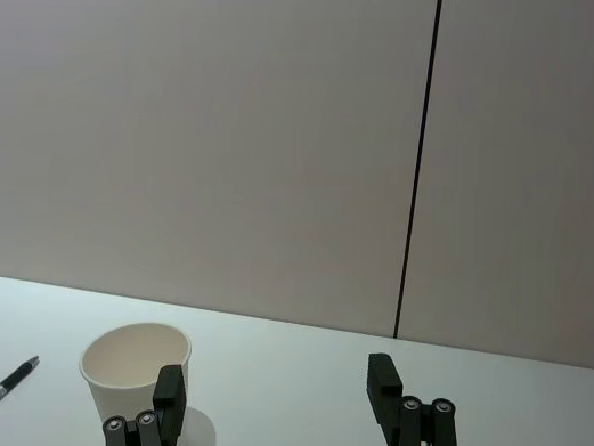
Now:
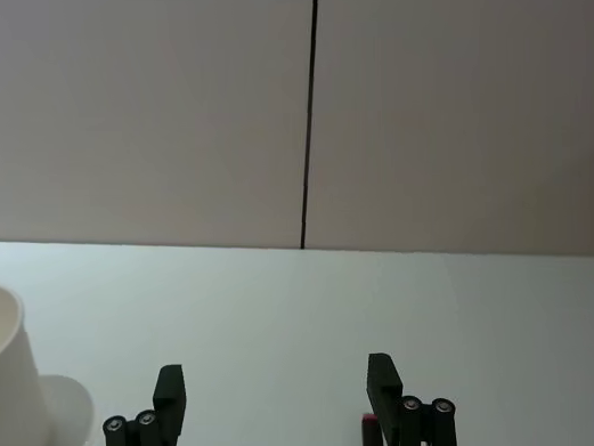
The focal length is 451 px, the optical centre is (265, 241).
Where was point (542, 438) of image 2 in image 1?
out of view
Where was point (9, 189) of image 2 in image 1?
[168, 262]
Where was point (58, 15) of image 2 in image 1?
[231, 146]
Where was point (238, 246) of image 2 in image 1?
[339, 329]
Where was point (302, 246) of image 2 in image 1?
[395, 336]
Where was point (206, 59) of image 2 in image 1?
[332, 181]
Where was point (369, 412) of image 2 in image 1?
out of view
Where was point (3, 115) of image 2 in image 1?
[177, 209]
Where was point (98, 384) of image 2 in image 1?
[221, 421]
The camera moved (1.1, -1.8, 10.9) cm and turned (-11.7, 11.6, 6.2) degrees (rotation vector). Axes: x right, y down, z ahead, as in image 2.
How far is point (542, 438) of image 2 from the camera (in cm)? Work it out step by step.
Match in image 1: out of view, so can't triangulate
Depth by eye ~ 33.3 cm
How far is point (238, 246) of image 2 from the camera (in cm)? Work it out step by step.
Match in image 1: (339, 329)
Lens distortion: small
Without the rotation = (339, 329) rotated by (11.7, -11.6, -6.2) degrees = (250, 232)
Shift in y = 232 - 246 = -14 px
Pixels from centre = 232 - 241 = -9 px
Depth = (focal length * move down - pixels from centre * move ahead) / shift = (451 * (-1.8) - (-9) * 10.9) / (-14) = (-811.8 - (-98.1)) / (-14) = -713.7 / (-14) = 51.0 cm
